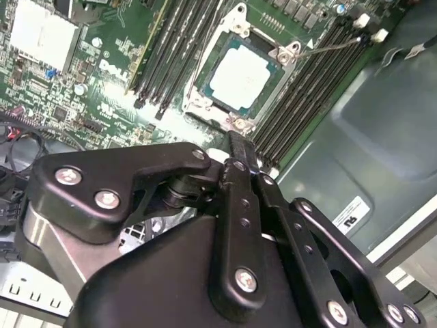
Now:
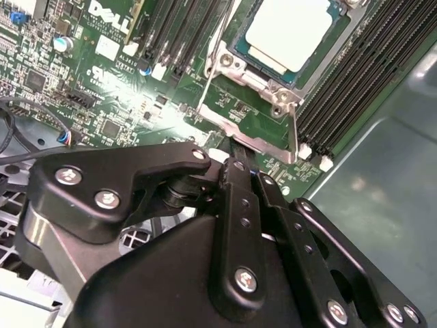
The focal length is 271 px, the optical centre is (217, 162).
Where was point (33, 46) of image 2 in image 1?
[59, 89]
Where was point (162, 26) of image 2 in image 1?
[151, 77]
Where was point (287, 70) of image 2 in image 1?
[241, 107]
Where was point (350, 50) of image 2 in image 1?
[287, 92]
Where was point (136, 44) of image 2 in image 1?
[133, 91]
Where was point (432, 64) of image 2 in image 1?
[346, 102]
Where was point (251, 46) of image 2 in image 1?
[214, 90]
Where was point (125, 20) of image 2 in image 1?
[125, 72]
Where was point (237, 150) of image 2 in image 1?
on the gripper
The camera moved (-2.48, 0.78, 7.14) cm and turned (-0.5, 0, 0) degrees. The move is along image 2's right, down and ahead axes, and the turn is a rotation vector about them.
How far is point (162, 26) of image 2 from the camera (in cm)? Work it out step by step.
Same point in image 1: (151, 77)
Lens distortion: small
Corrected for the turn = (151, 77) rotated by (0.5, 0, 0) degrees = (151, 74)
Parallax in y = 74 - 26 = 48 px
Pixels from centre = 74 - 162 = -88 px
Depth = (focal length * move down - pixels from centre * move ahead) / parallax = (271 * 0.78 - (-88) * 7.14) / 48 = (211.38 - (-628.32)) / 48 = 839.7 / 48 = 17.5 cm
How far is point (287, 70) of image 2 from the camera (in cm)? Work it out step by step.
Same point in image 1: (241, 107)
Lens distortion: small
Corrected for the turn = (241, 107) rotated by (0.5, 0, 0) degrees = (241, 105)
Parallax in x = 241 - 287 = -46 px
Pixels from centre = 241 - 217 = 24 px
Depth = (focal length * move right - pixels from centre * move ahead) / parallax = (271 * (-2.48) - 24 * 7.14) / (-46) = (-672.08 - 171.36) / (-46) = -843.44 / (-46) = 18.3 cm
